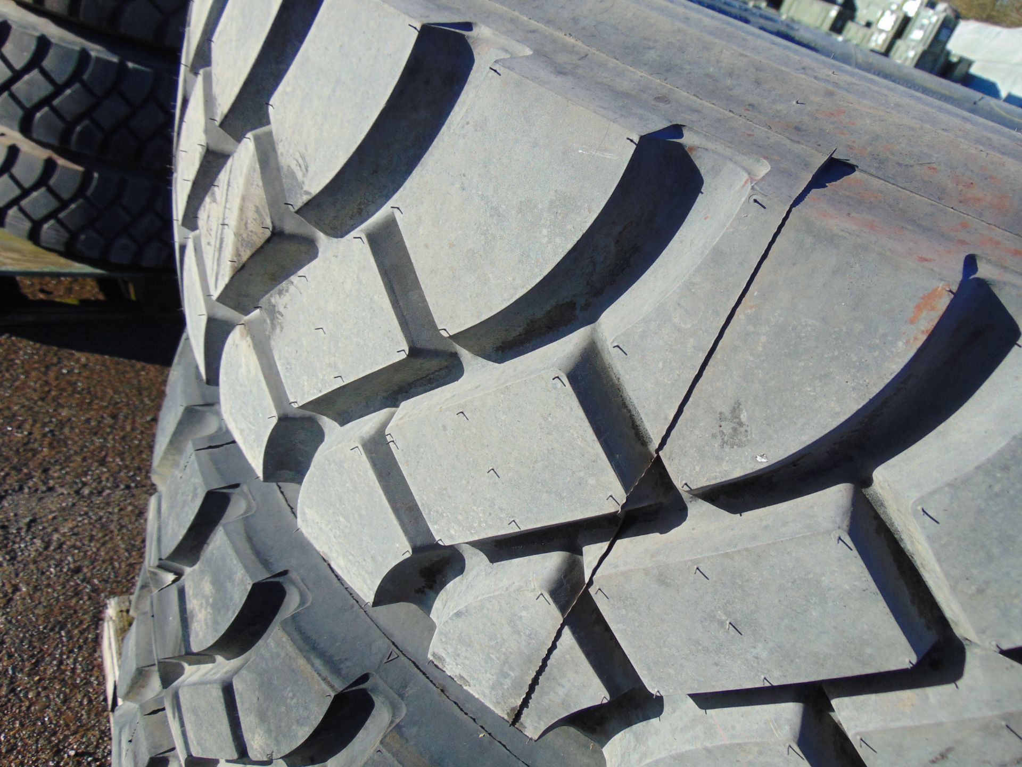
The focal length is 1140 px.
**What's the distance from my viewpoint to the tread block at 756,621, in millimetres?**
Roughly 412 mm from the viewpoint.

